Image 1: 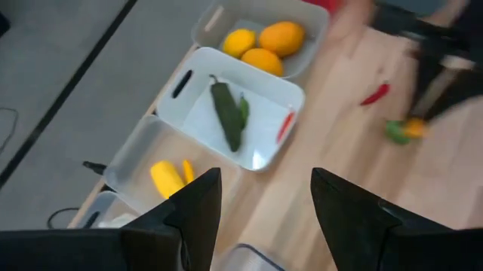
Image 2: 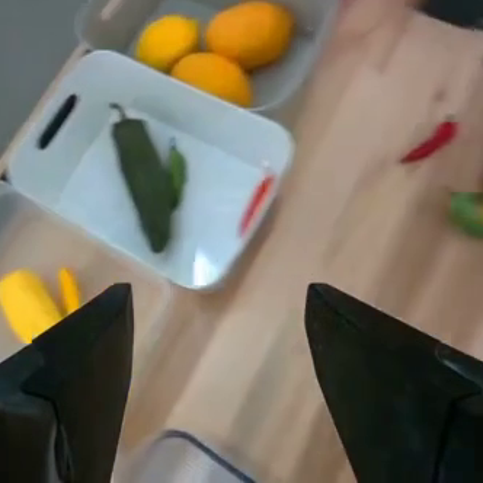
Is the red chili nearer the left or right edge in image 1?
right
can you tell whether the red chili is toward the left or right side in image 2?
right
